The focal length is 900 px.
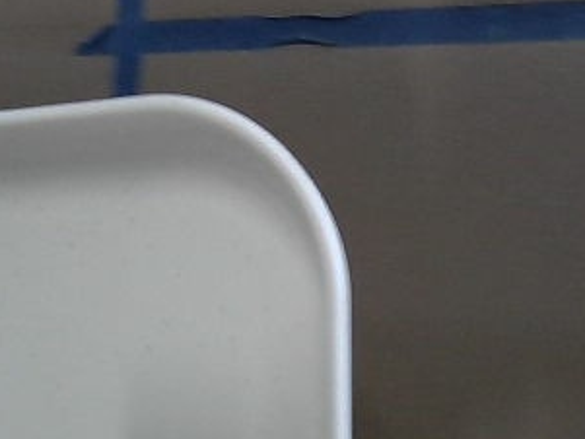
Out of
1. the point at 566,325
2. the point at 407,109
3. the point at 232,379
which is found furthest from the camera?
the point at 407,109

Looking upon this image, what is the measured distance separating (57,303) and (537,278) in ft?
0.41

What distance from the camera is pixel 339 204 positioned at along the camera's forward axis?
0.856ft

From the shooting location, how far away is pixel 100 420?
0.19 m

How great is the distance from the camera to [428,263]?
251 mm

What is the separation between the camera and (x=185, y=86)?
0.923 feet

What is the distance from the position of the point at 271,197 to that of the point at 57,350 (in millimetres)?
58

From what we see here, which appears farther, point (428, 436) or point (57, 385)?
point (428, 436)

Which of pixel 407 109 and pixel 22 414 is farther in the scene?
pixel 407 109

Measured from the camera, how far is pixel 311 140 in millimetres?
266

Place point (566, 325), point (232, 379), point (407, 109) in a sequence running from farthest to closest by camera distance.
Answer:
point (407, 109)
point (566, 325)
point (232, 379)

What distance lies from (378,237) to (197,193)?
0.252ft

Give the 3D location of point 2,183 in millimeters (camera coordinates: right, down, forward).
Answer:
(-65, -8, 203)

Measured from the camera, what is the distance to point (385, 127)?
0.26 m

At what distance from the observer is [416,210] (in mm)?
253

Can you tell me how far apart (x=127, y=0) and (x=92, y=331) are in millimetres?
136

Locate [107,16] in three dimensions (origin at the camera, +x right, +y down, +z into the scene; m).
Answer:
(-0.059, -0.064, 0.293)

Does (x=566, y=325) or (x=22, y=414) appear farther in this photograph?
(x=566, y=325)

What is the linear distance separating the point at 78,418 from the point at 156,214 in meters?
0.05

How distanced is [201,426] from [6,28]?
0.18m

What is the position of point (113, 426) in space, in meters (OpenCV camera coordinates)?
(-0.039, 0.044, 0.189)

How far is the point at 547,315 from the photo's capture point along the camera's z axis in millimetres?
238

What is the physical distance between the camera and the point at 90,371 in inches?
7.53
